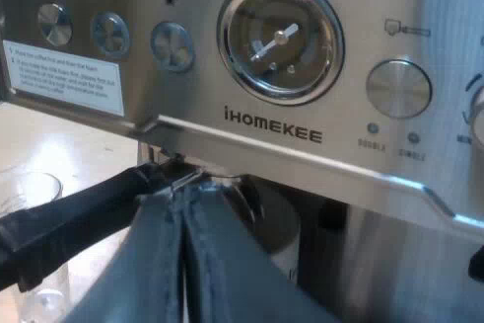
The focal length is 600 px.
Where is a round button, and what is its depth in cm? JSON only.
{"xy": [397, 85], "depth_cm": 19.4}
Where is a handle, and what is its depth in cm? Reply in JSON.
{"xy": [27, 244], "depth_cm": 24.7}
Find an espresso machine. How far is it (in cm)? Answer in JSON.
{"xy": [265, 14], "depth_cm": 21.2}
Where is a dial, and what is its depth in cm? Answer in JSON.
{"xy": [281, 40], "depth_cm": 21.4}
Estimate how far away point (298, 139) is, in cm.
22.1
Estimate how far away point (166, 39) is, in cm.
23.6
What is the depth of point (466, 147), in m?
0.190
